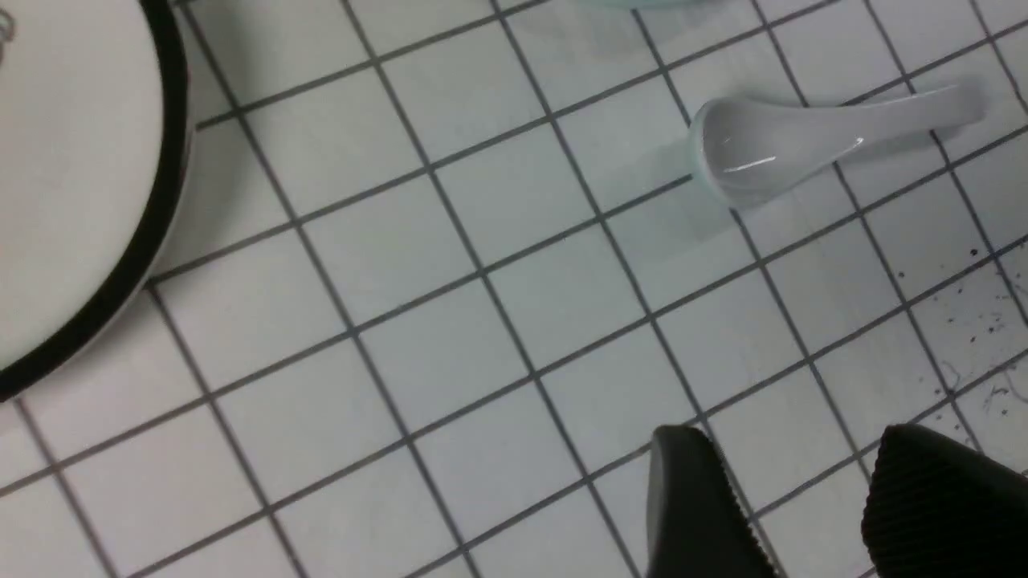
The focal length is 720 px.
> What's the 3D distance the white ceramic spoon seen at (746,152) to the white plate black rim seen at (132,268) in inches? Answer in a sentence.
I get 8.2 inches.
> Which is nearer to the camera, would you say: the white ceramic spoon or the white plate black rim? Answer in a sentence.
The white plate black rim is closer to the camera.
